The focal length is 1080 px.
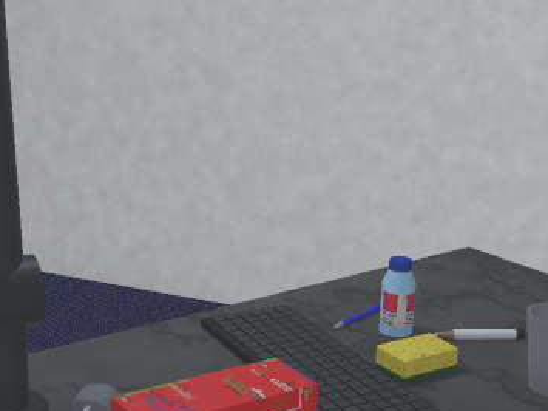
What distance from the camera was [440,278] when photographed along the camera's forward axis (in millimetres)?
1651

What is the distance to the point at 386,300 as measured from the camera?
1.41 metres

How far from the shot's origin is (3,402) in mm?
1082

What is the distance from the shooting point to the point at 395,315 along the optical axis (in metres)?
1.41

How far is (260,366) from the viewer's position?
1.13 meters

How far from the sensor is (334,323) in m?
1.46

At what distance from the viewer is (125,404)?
3.387 ft

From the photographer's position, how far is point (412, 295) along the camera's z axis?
1410 mm
